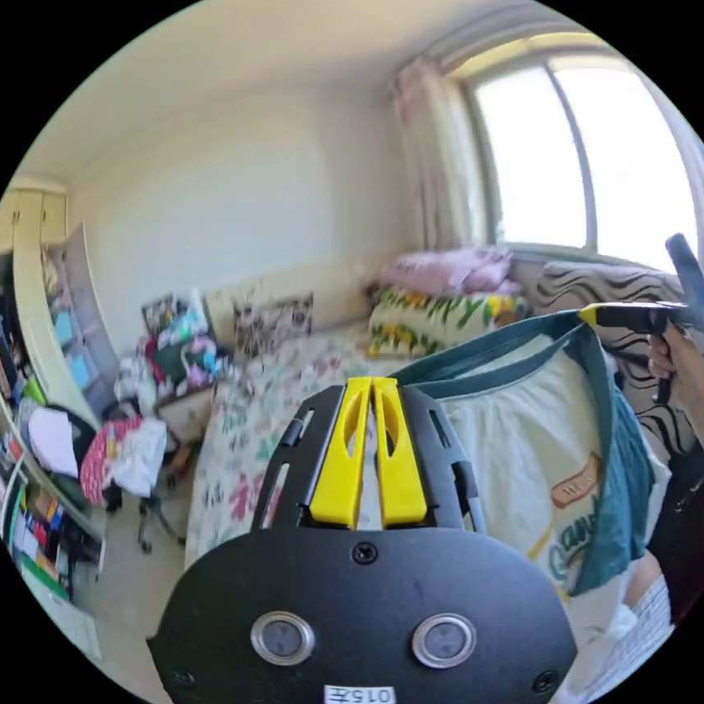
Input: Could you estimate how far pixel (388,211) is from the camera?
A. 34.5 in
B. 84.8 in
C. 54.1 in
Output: B. 84.8 in
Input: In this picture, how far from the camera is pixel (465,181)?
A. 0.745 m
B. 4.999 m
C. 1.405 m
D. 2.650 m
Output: C. 1.405 m
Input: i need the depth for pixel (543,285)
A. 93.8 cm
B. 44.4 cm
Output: A. 93.8 cm
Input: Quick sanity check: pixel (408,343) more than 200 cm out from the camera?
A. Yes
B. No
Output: B. No
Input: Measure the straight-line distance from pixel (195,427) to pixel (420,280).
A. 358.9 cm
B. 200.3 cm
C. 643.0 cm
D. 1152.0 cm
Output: B. 200.3 cm
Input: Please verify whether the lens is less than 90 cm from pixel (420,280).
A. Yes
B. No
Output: B. No
